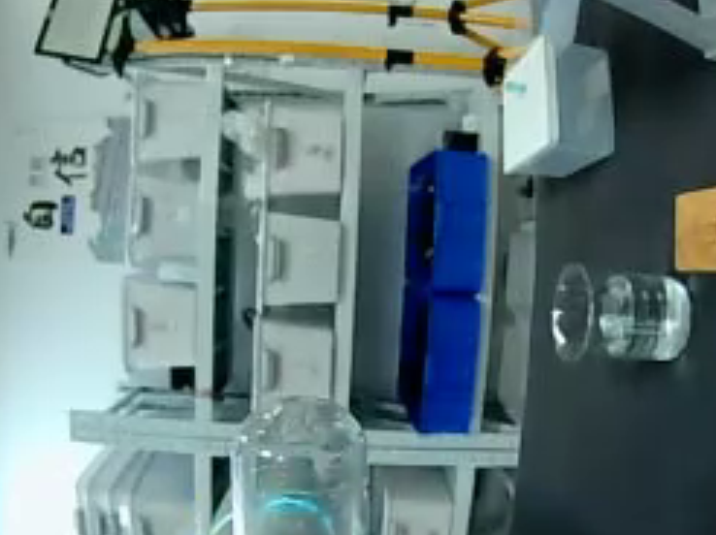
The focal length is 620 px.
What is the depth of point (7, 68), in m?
2.267
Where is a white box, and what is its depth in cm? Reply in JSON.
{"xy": [298, 245], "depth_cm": 173.1}
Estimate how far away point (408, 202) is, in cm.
226.1
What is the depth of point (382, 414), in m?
2.179
